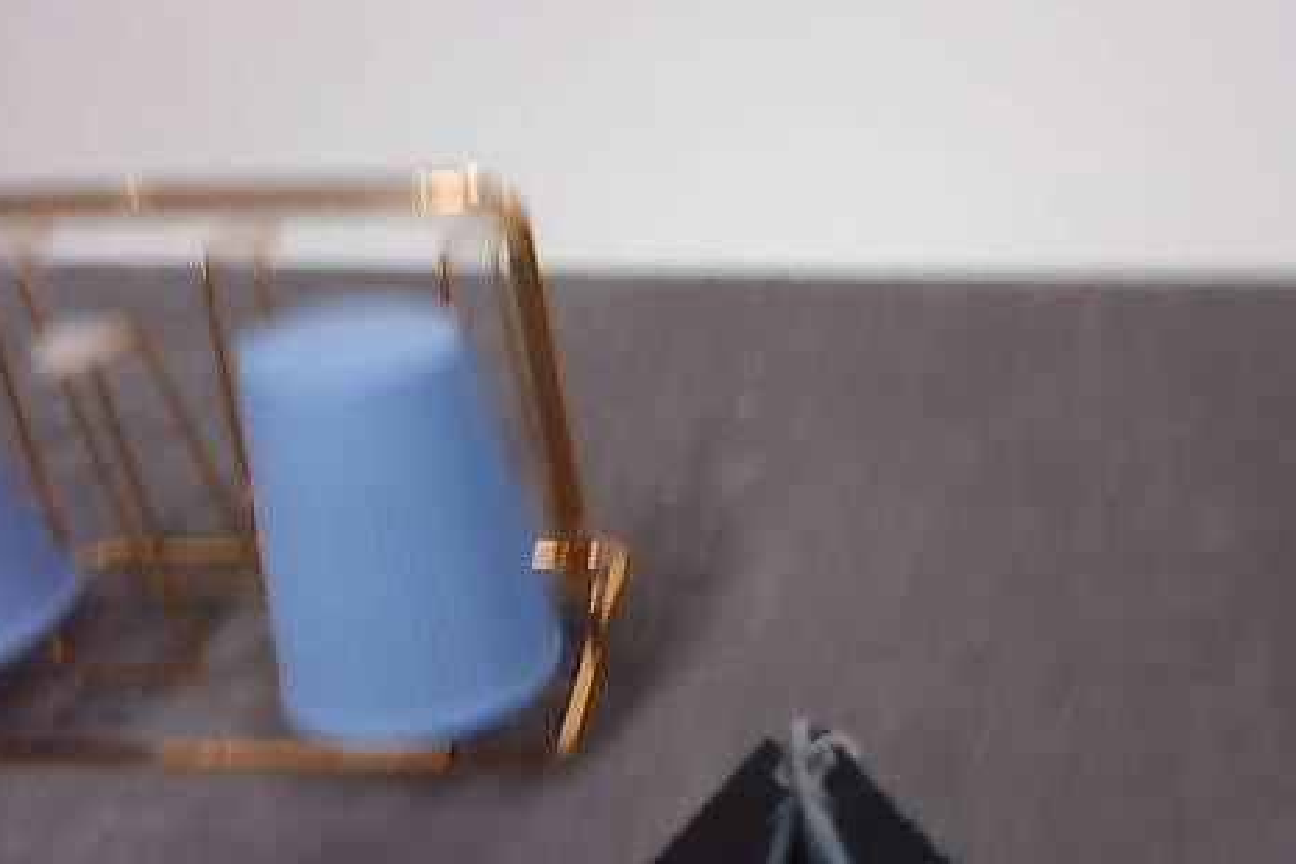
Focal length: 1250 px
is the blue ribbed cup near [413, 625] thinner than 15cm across yes
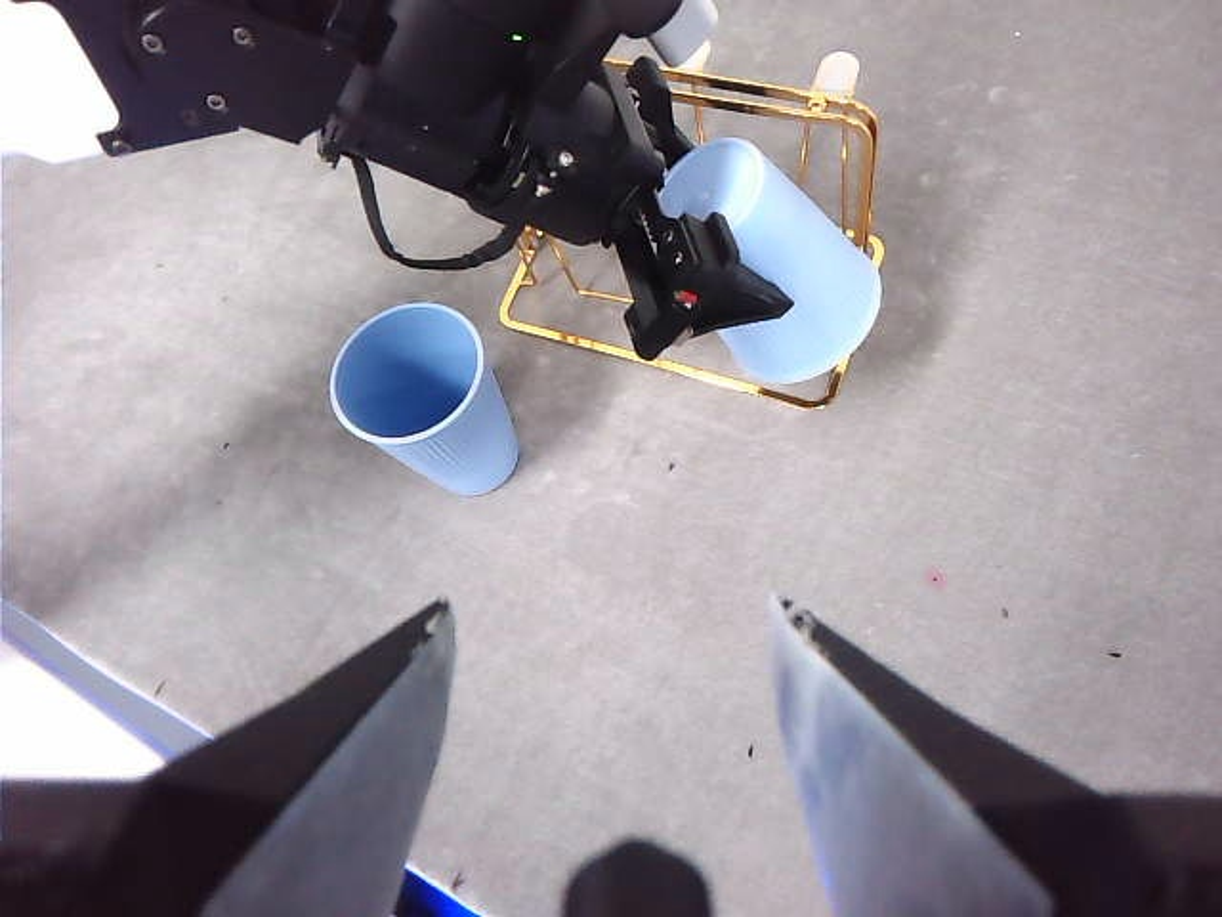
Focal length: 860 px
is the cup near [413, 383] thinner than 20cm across yes
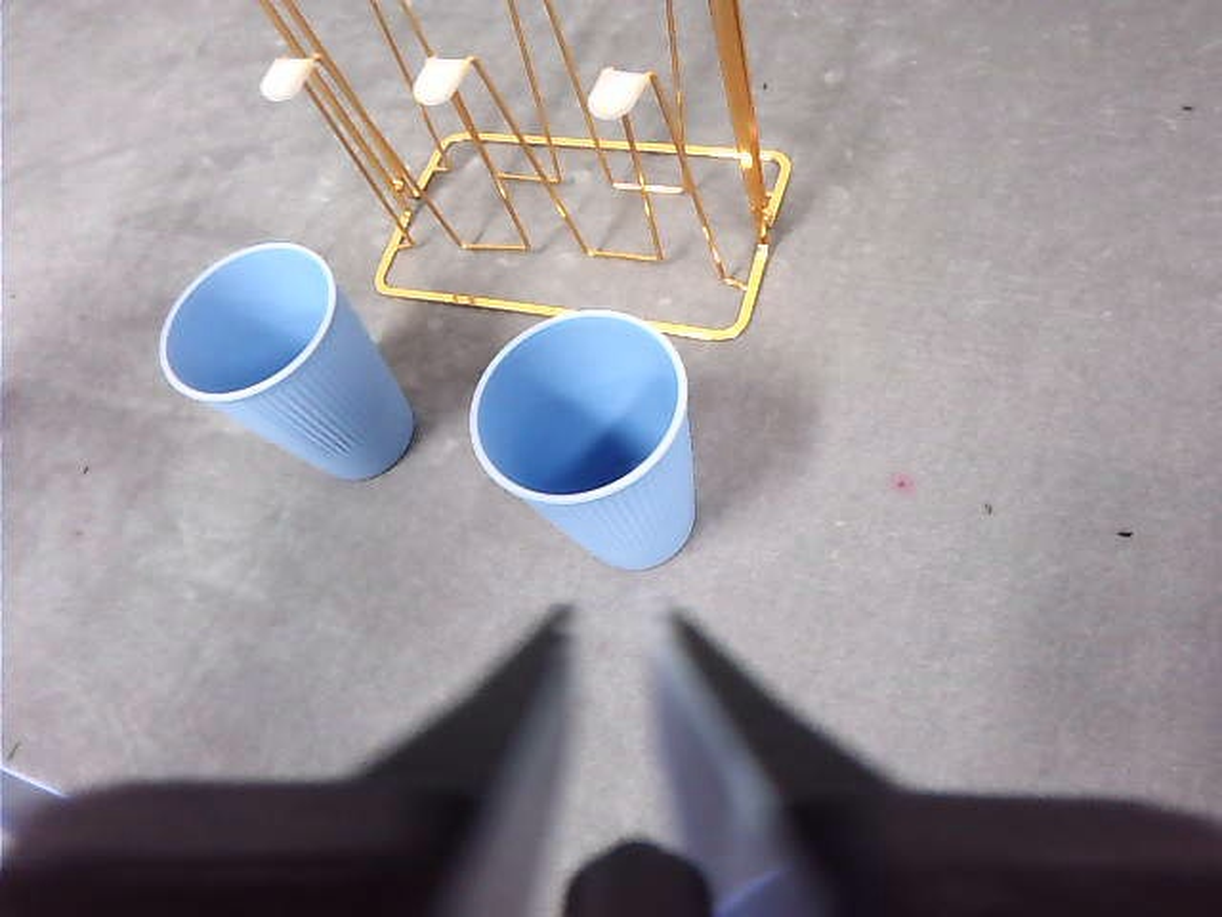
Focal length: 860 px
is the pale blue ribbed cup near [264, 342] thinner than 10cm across yes
